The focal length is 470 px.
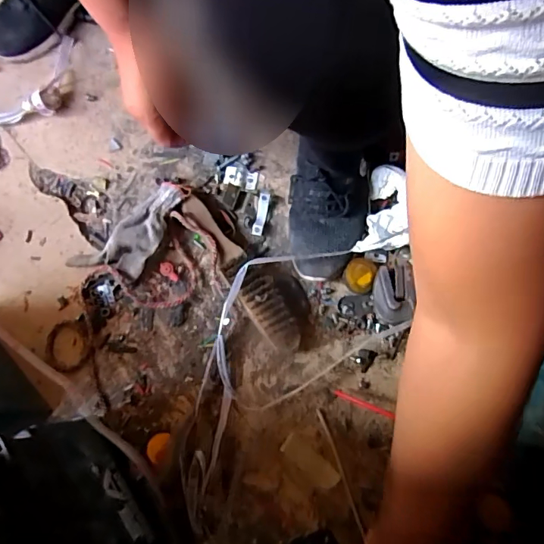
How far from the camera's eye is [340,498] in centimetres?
52.3

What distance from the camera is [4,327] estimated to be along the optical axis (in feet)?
1.917

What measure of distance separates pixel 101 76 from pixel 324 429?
0.583 metres

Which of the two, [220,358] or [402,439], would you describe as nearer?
[402,439]

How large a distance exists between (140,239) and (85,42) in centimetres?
34.9

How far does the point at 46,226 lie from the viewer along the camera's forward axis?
0.624 meters

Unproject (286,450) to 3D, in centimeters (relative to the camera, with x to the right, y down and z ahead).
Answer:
(1.7, 20.8, 54.2)

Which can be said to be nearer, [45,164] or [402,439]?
[402,439]

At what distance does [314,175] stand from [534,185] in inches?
14.55

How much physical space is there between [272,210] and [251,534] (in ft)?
1.279

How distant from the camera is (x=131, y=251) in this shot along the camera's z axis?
22.71 inches

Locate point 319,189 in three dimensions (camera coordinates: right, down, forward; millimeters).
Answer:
(56, -98, 554)

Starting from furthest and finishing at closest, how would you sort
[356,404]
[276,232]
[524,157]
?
[276,232], [356,404], [524,157]

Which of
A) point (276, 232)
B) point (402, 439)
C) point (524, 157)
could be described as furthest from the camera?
point (276, 232)

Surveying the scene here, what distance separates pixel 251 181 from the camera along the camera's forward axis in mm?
629

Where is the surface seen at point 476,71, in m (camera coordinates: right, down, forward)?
(0.072, -0.071, 0.164)

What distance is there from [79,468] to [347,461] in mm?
288

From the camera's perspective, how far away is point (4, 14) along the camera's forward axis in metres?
0.674

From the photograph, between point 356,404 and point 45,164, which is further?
point 45,164

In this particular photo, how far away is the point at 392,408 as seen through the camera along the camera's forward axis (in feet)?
1.797

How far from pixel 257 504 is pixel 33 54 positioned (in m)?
0.695

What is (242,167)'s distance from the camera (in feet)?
2.071

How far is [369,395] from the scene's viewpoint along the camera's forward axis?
0.547 meters
